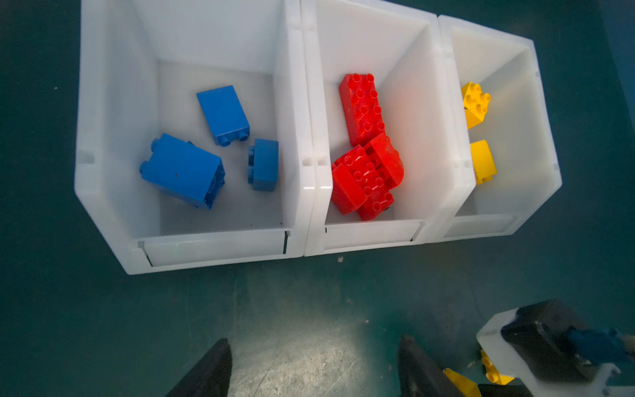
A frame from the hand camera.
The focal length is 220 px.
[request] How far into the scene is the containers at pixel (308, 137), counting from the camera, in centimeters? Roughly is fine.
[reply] 14 centimeters from the camera.
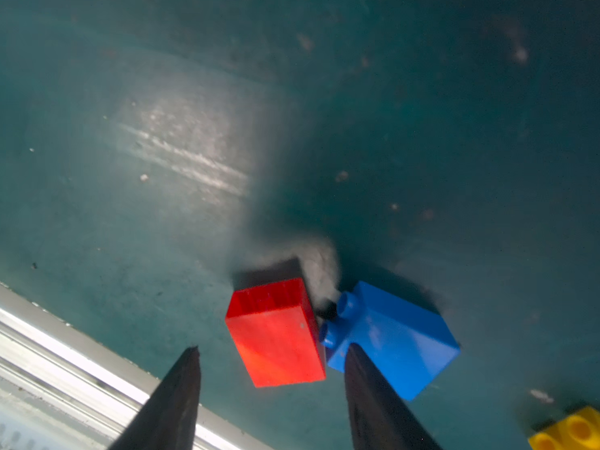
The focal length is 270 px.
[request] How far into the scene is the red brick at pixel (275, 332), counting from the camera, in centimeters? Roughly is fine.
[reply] 11 centimeters from the camera.
